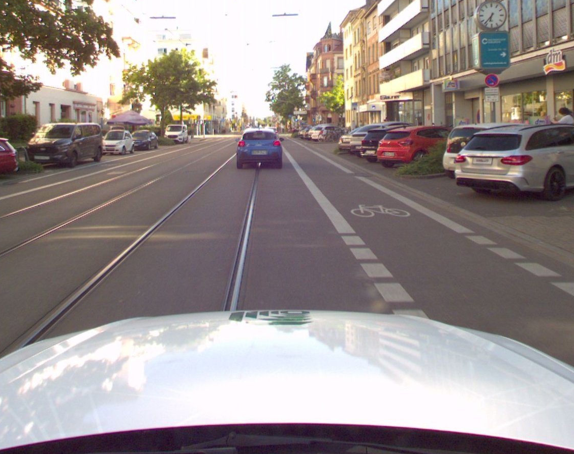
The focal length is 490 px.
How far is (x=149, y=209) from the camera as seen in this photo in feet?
30.5

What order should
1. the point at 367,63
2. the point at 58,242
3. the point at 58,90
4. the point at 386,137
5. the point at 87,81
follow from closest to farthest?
the point at 58,242 → the point at 386,137 → the point at 58,90 → the point at 87,81 → the point at 367,63

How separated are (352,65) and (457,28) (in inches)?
1524

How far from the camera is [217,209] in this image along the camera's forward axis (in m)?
9.24

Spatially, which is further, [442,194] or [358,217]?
[442,194]

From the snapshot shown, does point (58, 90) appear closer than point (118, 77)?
Yes

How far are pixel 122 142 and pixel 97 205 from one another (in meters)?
21.5

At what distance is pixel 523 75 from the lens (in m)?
22.1

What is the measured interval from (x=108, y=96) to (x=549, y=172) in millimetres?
50357

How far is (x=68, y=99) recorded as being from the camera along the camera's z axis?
4123 cm

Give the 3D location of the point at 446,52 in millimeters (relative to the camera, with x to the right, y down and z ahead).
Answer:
(10846, -11750, 32638)

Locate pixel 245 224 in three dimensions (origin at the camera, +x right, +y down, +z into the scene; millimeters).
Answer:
(-689, -68, 8047)

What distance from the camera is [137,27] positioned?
61.8 meters

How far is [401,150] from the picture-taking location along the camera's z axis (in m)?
16.5

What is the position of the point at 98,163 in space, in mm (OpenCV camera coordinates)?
(-9235, -3058, 23458)

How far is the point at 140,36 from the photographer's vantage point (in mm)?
54818

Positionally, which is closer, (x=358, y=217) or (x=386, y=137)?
(x=358, y=217)

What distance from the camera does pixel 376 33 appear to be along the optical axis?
170 feet

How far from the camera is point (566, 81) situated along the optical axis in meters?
21.1

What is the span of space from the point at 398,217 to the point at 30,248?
5557 millimetres

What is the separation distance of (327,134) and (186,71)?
1434cm

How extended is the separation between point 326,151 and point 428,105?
47.6ft

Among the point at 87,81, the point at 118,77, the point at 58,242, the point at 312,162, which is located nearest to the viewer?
the point at 58,242
